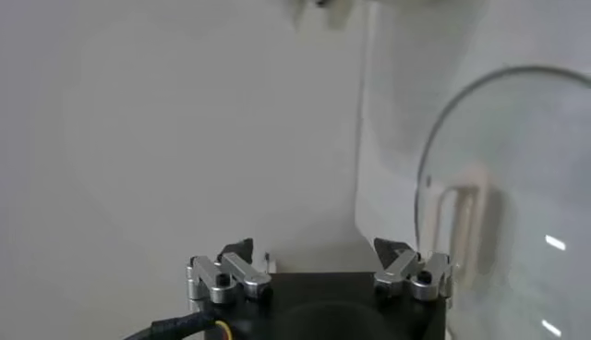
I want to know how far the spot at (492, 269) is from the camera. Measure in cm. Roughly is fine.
Around 30 cm.
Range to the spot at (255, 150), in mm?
694 mm or so.
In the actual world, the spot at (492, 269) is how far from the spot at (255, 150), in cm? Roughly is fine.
roughly 51 cm
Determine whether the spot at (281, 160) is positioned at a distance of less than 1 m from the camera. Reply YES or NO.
YES
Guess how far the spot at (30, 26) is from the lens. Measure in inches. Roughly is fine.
The depth is 23 in.
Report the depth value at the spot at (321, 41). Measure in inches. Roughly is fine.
Estimated at 26 in.
